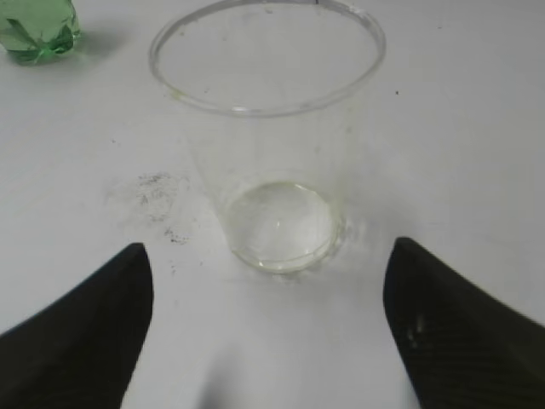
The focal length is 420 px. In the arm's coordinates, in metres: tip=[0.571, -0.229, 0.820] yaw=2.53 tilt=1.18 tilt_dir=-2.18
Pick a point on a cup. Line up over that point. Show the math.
Cup: at (256, 161)
Where the gripper would land: (269, 347)
Offset right in the image: about -0.004 m
Offset up in the image: about 0.035 m
Image right, in the arm's axes = (cos(yaw), sin(yaw)) = (cos(2.53), sin(2.53)) = (-0.819, 0.574)
Image up, in the arm's axes = (-sin(yaw), cos(yaw)) = (-0.574, -0.819)
Move = offset right * image right + offset up * image up = -0.004 * (-0.819, 0.574) + 0.035 * (-0.574, -0.819) = (-0.017, -0.031) m
Target = tip + move = (0.571, -0.229) + (-0.017, -0.031) = (0.554, -0.260) m
Distance to move = sqrt((-0.017)^2 + (-0.031)^2) = 0.035 m
Lined up before the move (within 0.02 m)? 0.035 >= 0.02, so no
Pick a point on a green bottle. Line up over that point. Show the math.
Green bottle: at (38, 29)
Where the gripper would land: (269, 347)
Offset right in the image: about -0.161 m
Offset up in the image: about 0.226 m
Image right, in the arm's axes = (cos(yaw), sin(yaw)) = (cos(2.53), sin(2.53)) = (-0.819, 0.574)
Image up, in the arm's axes = (-sin(yaw), cos(yaw)) = (-0.574, -0.819)
Move = offset right * image right + offset up * image up = -0.161 * (-0.819, 0.574) + 0.226 * (-0.574, -0.819) = (0.002, -0.278) m
Target = tip + move = (0.571, -0.229) + (0.002, -0.278) = (0.573, -0.507) m
Distance to move = sqrt(0.002^2 + (-0.278)^2) = 0.278 m
Lined up before the move (within 0.02 m)? 0.278 >= 0.02, so no
